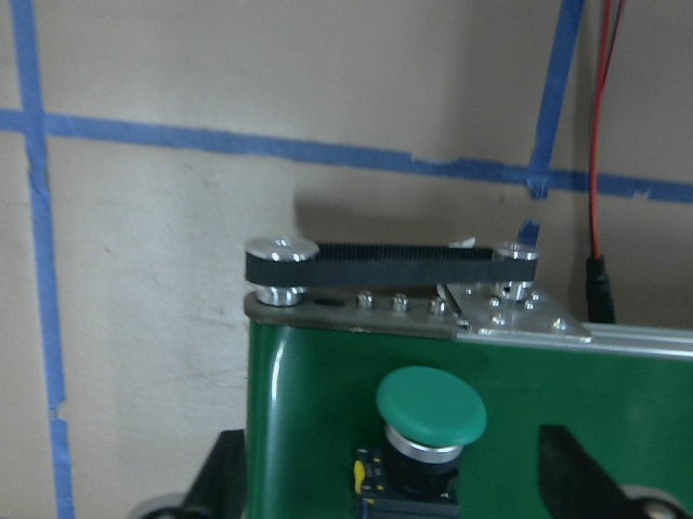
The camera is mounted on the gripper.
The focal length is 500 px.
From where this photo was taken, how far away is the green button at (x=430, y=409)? 18.0 centimeters
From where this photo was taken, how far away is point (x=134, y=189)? 24.5 centimeters
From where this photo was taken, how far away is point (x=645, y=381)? 19.7 centimeters
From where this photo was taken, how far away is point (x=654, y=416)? 20.2 centimeters
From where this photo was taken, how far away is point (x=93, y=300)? 26.3 centimeters
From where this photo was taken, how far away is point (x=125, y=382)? 27.7 centimeters
